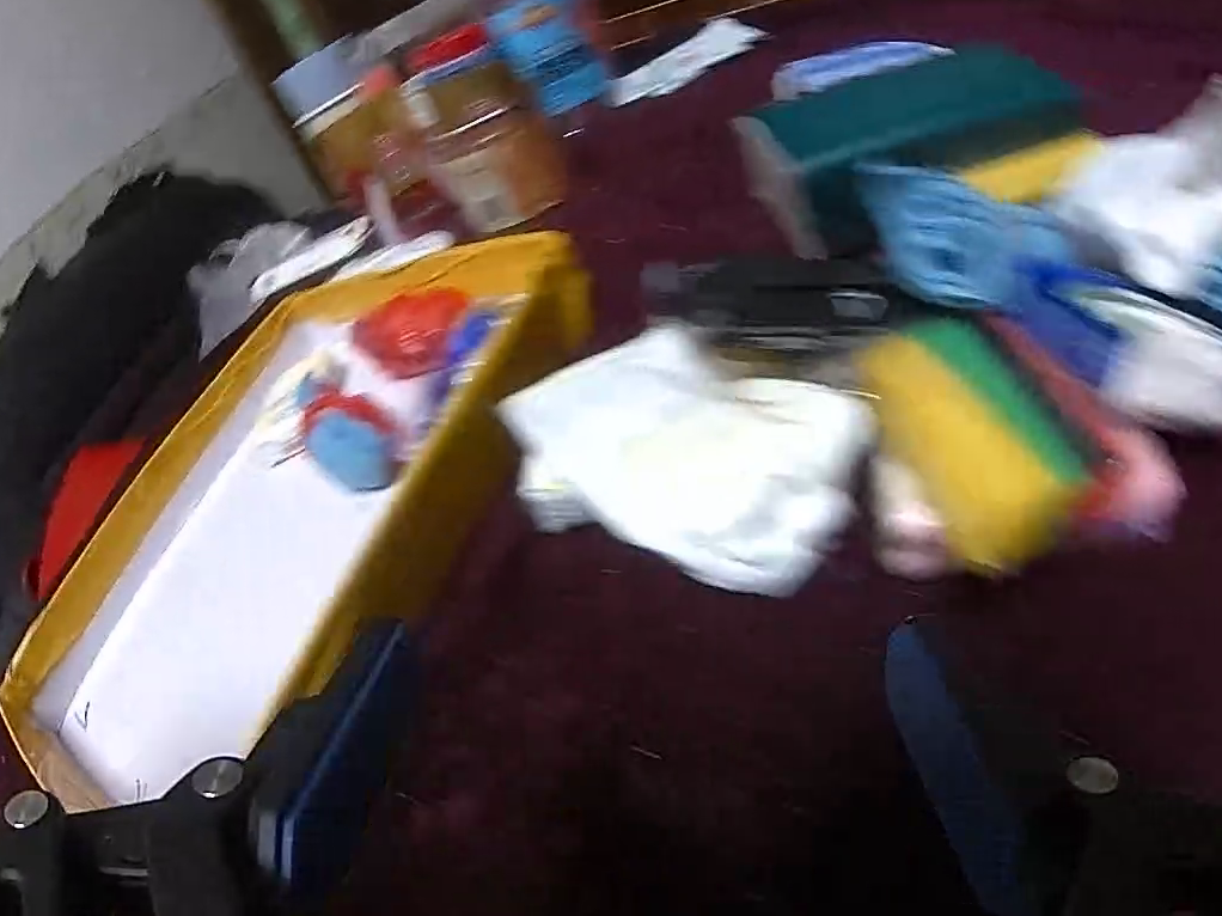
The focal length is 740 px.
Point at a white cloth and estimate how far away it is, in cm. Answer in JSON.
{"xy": [721, 476], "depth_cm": 19.8}
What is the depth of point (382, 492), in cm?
30.0
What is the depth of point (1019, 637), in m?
0.164
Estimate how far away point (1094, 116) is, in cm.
33.1
